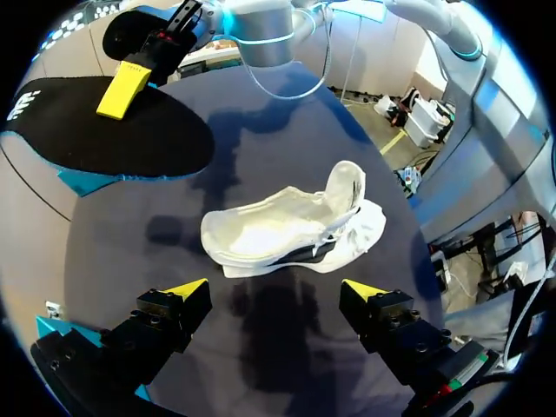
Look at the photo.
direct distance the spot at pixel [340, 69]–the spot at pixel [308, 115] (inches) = 77.0
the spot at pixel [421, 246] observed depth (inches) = 11.9
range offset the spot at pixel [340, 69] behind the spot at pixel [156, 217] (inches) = 50.9
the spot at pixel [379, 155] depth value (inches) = 16.3
